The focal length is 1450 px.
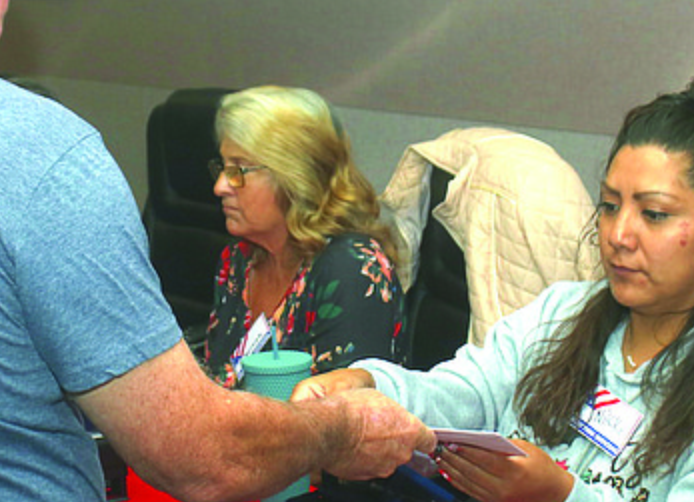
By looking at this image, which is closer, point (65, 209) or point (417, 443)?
point (65, 209)

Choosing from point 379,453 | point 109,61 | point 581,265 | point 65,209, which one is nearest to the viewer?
point 65,209

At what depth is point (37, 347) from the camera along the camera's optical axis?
1204mm

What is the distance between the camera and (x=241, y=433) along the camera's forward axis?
1300mm

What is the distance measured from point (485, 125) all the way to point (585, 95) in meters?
0.32

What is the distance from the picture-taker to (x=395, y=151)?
3710 millimetres

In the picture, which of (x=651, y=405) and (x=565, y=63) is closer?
(x=651, y=405)

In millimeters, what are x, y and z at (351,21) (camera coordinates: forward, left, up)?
(3792, -10, 599)

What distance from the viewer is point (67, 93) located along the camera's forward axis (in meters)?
5.10

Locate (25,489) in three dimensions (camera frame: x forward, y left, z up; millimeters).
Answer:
(1241, 278, -206)

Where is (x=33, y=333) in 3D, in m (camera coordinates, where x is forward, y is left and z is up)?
(1.19, 0.26, -0.07)

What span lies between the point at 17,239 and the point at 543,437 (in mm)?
1139

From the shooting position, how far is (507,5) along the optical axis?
3347mm

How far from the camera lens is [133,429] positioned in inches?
48.1

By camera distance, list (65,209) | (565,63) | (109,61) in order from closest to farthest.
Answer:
(65,209) < (565,63) < (109,61)

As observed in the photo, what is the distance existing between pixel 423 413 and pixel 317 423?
731mm

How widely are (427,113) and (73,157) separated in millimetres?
2486

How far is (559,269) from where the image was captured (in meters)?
2.76

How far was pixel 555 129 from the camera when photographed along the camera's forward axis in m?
3.28

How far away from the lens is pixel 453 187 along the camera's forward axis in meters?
2.93

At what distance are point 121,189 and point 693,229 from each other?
1.04 meters

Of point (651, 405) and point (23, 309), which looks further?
point (651, 405)

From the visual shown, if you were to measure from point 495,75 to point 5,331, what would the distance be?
2361mm
